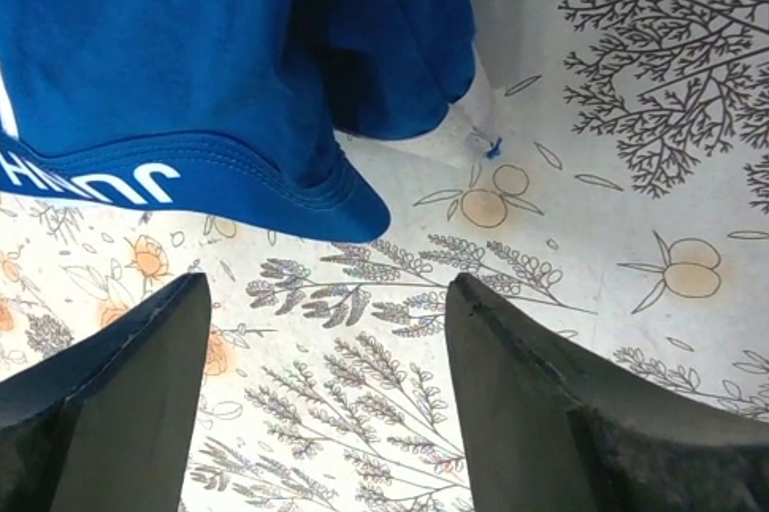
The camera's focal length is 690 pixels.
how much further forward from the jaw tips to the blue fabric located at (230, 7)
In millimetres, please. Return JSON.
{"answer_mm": 22}
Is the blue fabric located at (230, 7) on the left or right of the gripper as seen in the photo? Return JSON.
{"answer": "left"}
